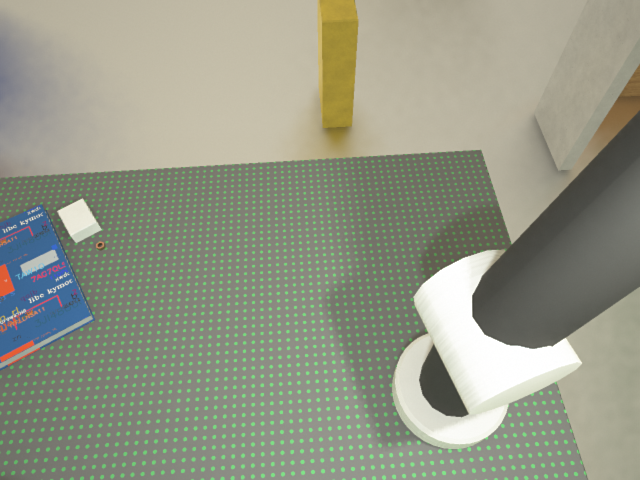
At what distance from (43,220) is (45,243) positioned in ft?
0.12

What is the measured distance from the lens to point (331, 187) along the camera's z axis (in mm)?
668

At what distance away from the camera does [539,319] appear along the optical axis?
0.30m

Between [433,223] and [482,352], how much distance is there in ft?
1.04

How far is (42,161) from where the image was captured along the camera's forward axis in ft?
5.67

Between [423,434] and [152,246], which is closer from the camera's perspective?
[423,434]

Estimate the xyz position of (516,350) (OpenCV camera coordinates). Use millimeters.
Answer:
(130, 73, 325)

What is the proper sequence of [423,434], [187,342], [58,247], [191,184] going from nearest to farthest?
[423,434] < [187,342] < [58,247] < [191,184]

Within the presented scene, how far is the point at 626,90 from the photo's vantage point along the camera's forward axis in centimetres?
184.4

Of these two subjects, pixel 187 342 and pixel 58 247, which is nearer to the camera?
pixel 187 342

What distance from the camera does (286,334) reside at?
0.56m

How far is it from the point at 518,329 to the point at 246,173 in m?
0.46

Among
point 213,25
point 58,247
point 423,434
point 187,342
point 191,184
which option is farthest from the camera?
point 213,25

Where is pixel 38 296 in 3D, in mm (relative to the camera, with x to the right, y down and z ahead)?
(-325, 65, 570)

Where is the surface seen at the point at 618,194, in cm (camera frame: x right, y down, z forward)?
(14.4, -2.2, 23.8)

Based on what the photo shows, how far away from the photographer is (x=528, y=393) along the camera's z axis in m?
0.38

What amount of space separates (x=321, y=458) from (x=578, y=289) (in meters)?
0.32

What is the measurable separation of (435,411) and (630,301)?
1.23 m

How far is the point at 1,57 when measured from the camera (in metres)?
2.03

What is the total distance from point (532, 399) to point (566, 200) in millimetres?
322

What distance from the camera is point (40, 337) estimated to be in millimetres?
543

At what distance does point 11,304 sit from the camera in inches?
22.22
